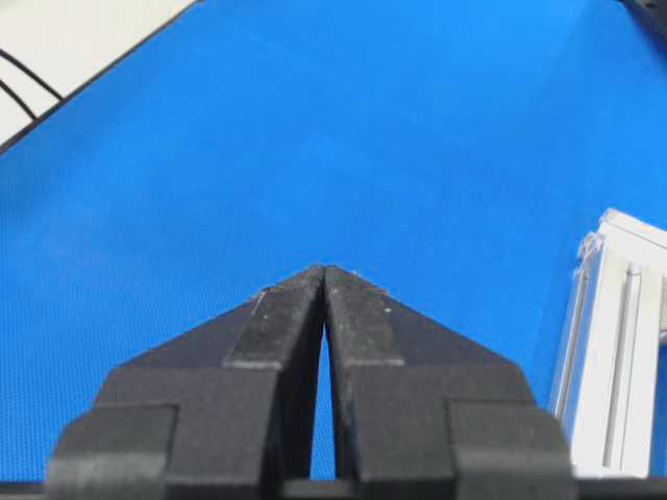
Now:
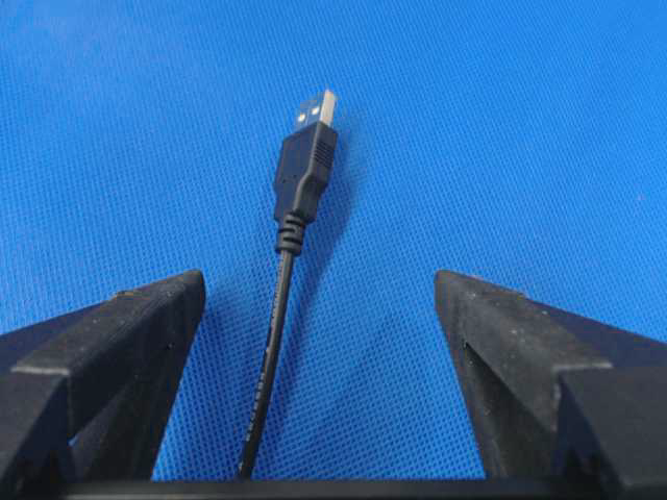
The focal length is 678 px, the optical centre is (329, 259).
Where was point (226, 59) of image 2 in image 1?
[185, 290]
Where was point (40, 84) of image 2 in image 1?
[43, 300]
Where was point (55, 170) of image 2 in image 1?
[48, 364]
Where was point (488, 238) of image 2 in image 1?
hidden
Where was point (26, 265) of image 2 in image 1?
[16, 435]
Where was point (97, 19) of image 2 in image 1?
[91, 256]
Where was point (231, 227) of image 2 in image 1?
hidden
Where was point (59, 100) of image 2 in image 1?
[57, 313]
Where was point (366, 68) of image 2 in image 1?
hidden
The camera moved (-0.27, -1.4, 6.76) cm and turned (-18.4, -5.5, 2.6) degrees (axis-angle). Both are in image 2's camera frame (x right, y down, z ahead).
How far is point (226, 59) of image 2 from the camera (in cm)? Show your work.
Same point in image 1: (185, 290)
Lens distortion: small
Corrected for the turn = (185, 290) rotated by (18.4, 5.5, -2.6) degrees = (245, 74)
Disparity in x = 245 − 226 = 19 px
Pixels from centre = 245 − 329 = -84 px
Depth = (focal length × move right − pixels from centre × move ahead) ÷ disparity = (678 × (-0.27) − (-84) × 6.76) ÷ 19 = (-183.06 − (-567.84)) ÷ 19 = 384.78 ÷ 19 = 20.3 cm
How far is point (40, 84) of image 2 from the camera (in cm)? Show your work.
Same point in image 1: (43, 300)
Lens distortion: small
Corrected for the turn = (43, 300) rotated by (18.4, 5.5, -2.6) degrees = (107, 92)
Disparity in x = 107 − 40 = 67 px
Pixels from centre = 107 − 329 = -222 px
Depth = (focal length × move right − pixels from centre × move ahead) ÷ disparity = (678 × (-0.27) − (-222) × 6.76) ÷ 67 = (-183.06 − (-1500.72)) ÷ 67 = 1317.66 ÷ 67 = 19.7 cm
